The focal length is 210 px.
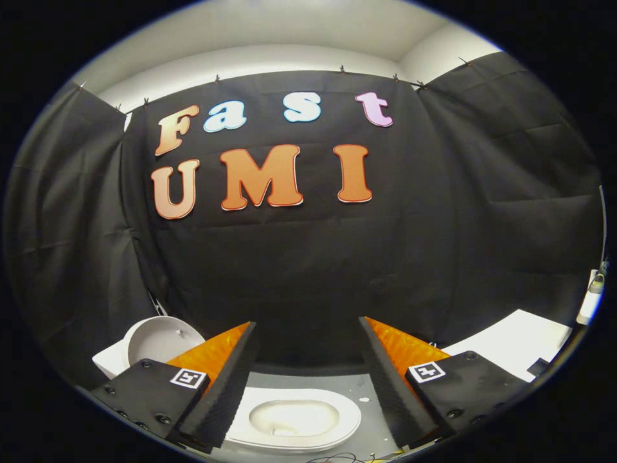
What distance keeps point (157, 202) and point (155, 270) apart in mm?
495

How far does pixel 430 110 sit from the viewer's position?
39.80 inches

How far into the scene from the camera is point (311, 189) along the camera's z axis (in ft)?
3.38

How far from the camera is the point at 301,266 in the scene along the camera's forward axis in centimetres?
101.6

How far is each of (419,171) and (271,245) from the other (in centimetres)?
93.4

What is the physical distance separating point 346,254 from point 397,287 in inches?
13.89

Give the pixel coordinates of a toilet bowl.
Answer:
(293,418)

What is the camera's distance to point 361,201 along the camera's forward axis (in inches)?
40.68

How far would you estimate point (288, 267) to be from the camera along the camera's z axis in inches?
40.02

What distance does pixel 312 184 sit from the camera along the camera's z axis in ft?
3.38

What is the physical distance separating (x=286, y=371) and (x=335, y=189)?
1.32 meters

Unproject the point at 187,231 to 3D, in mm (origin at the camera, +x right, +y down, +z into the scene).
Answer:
(-667, -4, 1028)

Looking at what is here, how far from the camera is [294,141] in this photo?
1046 mm

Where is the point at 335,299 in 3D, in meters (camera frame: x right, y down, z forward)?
(0.141, 0.401, 1.020)

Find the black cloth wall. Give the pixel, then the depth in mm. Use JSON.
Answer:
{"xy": [301, 257], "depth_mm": 1016}

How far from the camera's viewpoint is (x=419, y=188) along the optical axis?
1023mm
